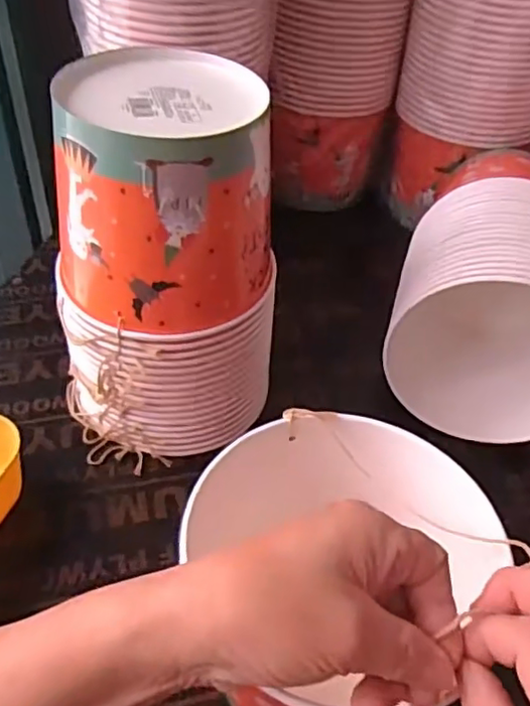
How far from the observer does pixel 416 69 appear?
0.67 meters

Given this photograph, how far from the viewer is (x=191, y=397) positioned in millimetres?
479

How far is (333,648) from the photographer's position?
222mm

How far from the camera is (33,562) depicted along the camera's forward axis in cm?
43.8

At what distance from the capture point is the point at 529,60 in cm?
60.6

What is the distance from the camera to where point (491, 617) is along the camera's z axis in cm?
25.5

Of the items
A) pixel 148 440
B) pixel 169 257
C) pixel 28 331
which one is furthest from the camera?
pixel 28 331

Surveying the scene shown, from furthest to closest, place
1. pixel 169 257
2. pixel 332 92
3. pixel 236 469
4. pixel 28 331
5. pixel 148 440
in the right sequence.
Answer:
pixel 332 92 → pixel 28 331 → pixel 148 440 → pixel 169 257 → pixel 236 469

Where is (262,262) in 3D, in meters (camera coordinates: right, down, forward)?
(-0.002, -0.064, 0.443)

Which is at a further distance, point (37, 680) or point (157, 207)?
point (157, 207)

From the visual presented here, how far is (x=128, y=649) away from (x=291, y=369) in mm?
382

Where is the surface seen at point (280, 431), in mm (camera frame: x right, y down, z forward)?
(9, 46, 366)

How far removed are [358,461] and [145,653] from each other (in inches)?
6.73

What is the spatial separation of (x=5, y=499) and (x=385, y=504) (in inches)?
10.60

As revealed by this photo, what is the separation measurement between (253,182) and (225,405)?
0.19m

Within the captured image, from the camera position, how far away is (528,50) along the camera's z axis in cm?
59.7

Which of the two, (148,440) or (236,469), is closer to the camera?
(236,469)

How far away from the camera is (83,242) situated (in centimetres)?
39.9

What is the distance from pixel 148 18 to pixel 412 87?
12.23 inches

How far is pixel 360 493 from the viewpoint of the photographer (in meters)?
0.35

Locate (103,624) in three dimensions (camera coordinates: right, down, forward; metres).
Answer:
(-0.061, 0.102, 0.234)

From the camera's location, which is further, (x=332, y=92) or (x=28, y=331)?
(x=332, y=92)

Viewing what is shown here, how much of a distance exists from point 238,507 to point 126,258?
0.17 m
